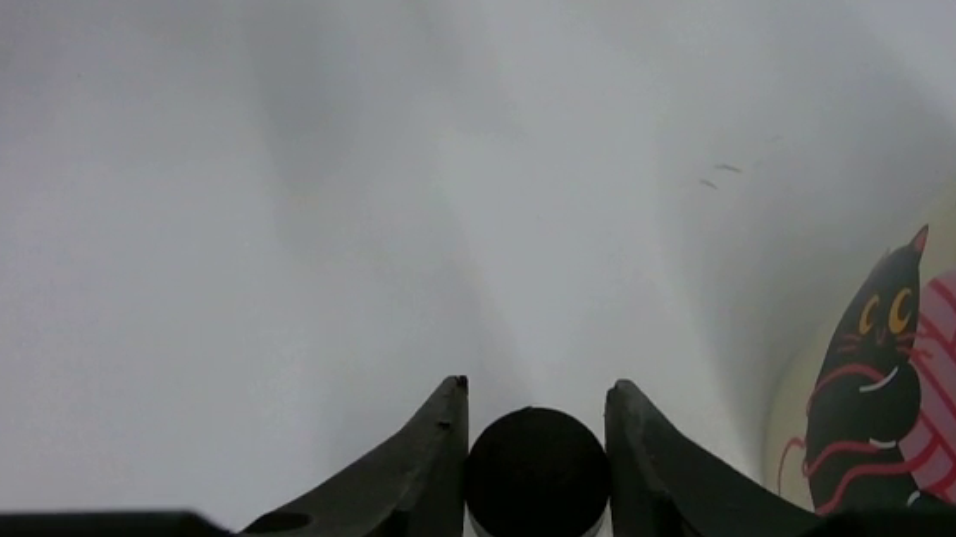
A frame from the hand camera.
Query: is the cap over 0.01 metres wide
a. Yes
b. No
Result: a.
Query: depth from camera for the bin
a. 1.215 metres
b. 0.623 metres
c. 0.164 metres
d. 0.320 metres
Result: c.
